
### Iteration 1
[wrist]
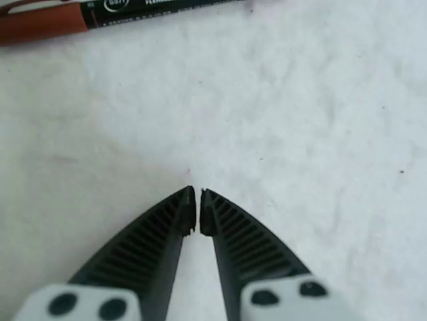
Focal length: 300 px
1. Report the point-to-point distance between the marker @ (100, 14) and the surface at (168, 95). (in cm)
roughly 5cm
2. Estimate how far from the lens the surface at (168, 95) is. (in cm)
roughly 17cm
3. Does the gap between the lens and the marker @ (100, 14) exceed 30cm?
no

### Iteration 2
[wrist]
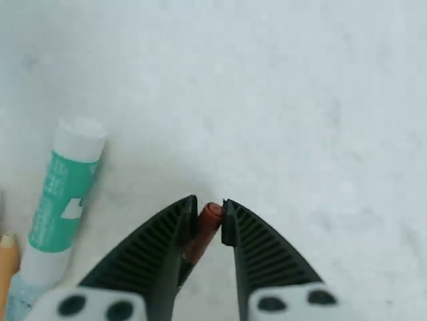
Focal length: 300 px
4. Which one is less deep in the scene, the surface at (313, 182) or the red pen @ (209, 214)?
the red pen @ (209, 214)
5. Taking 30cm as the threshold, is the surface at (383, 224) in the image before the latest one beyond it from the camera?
no
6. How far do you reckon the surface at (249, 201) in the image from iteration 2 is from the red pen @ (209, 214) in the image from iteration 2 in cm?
roughly 5cm
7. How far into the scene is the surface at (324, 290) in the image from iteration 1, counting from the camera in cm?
roughly 8cm
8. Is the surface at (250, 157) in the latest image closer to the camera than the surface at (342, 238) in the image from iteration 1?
yes
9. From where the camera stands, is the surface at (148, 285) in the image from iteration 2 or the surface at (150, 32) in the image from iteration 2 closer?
the surface at (148, 285) in the image from iteration 2
